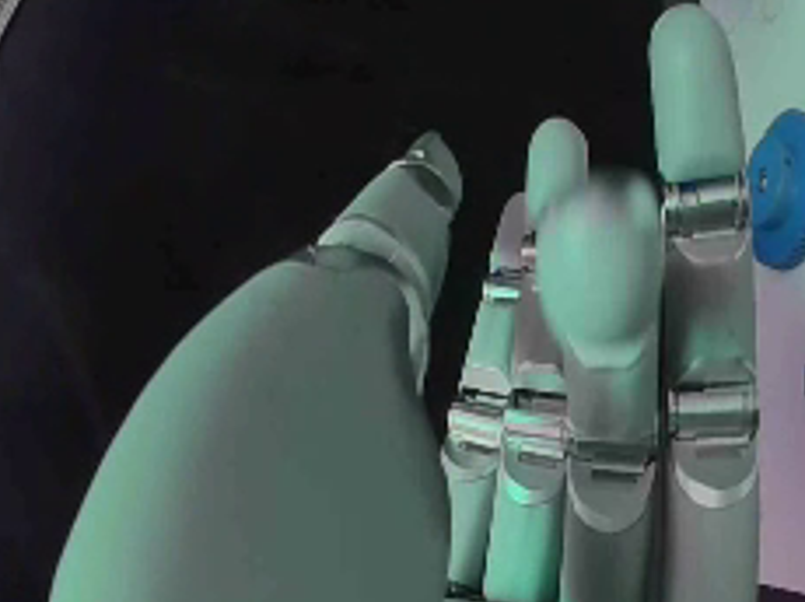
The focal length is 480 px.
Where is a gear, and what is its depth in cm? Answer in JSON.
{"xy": [796, 180], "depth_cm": 16.5}
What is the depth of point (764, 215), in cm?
18.3
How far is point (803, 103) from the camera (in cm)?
17.5
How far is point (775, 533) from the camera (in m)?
0.165
